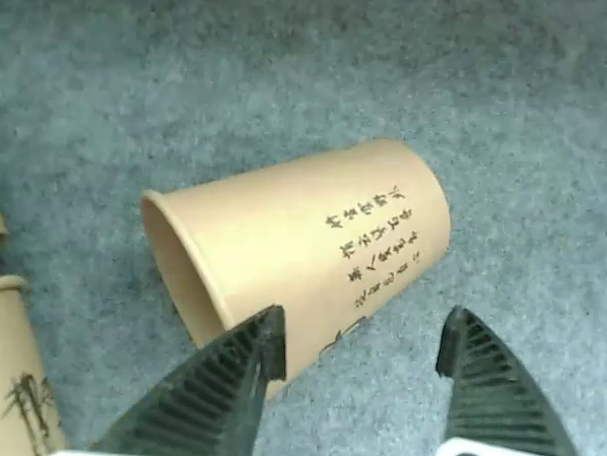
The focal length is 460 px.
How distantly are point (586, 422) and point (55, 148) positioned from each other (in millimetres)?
257

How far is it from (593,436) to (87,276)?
0.23 meters

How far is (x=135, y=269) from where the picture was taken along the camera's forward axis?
172mm

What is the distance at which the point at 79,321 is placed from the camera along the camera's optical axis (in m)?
0.17

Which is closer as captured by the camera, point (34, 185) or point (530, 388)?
point (530, 388)

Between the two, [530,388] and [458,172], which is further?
[458,172]

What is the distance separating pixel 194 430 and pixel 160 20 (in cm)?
16.7

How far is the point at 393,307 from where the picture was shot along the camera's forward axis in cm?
20.0

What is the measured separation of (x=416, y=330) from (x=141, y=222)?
0.12m

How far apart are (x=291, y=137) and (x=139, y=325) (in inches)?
3.82

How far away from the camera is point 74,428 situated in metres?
0.16

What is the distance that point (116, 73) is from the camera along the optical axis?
0.600 feet

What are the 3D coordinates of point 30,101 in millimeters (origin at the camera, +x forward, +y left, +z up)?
(174, 103, 48)

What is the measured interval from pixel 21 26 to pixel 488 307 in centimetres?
22.6

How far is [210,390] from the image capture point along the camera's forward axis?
0.09m

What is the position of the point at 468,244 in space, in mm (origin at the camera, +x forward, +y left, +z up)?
(213, -76, -7)

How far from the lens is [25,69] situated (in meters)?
0.17

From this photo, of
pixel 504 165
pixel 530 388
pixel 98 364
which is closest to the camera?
pixel 530 388

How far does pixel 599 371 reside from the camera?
221mm

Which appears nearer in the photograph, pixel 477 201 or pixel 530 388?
pixel 530 388

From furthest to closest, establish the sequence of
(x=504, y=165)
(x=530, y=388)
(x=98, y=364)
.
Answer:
(x=504, y=165)
(x=98, y=364)
(x=530, y=388)

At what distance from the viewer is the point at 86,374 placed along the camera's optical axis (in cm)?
16.4

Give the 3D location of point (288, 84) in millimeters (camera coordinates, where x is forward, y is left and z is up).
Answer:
(200, 6, 62)
